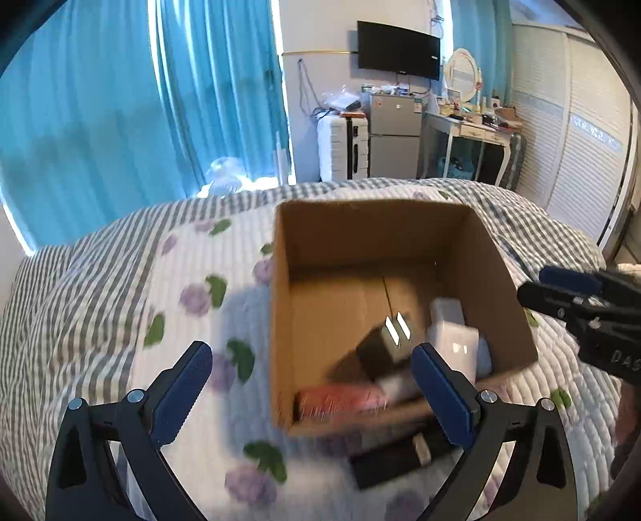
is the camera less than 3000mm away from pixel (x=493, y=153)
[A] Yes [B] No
[A]
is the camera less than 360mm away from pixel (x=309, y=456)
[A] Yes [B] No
[A]
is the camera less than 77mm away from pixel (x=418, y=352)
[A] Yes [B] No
[B]
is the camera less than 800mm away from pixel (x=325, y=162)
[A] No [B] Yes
[A]
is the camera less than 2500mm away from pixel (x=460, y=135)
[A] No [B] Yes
[B]
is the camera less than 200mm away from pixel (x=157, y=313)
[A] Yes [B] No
[B]
